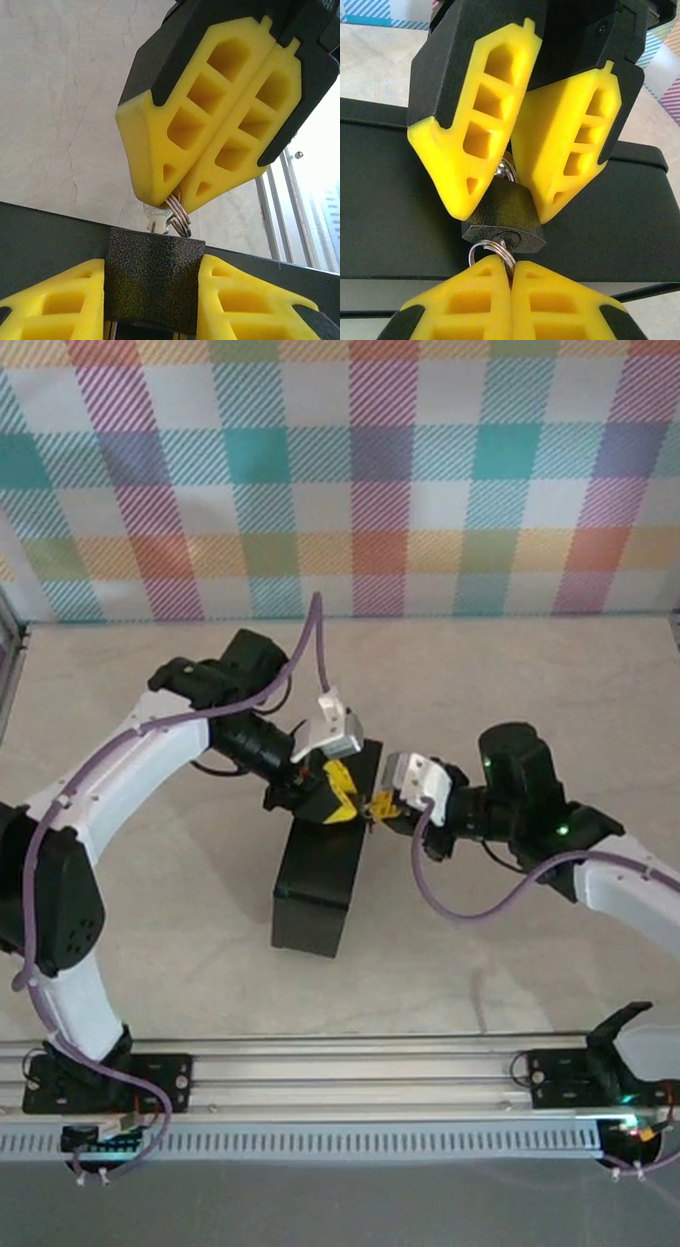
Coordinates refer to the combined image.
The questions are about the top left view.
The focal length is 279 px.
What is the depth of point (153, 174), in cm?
8.9
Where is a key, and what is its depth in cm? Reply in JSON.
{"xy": [155, 218], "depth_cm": 9.7}
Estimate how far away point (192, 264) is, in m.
0.085
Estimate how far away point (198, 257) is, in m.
0.086
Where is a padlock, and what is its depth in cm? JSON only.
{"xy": [152, 283], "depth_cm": 8.3}
